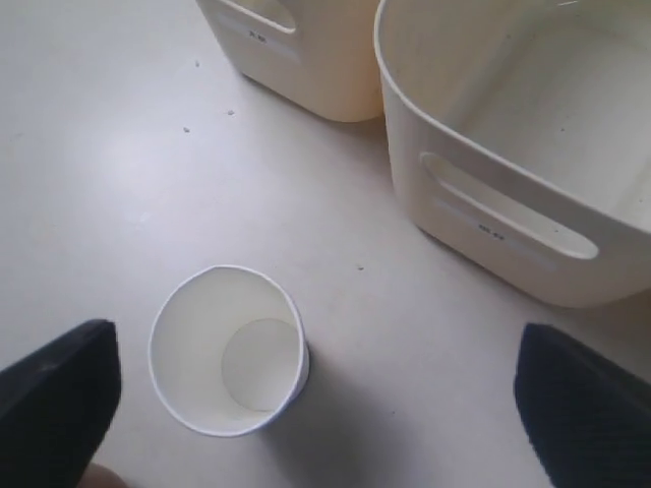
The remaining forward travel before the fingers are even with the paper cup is 0.158 meters.
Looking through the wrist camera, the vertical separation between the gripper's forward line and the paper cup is 0.114 meters down.
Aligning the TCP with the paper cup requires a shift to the left.
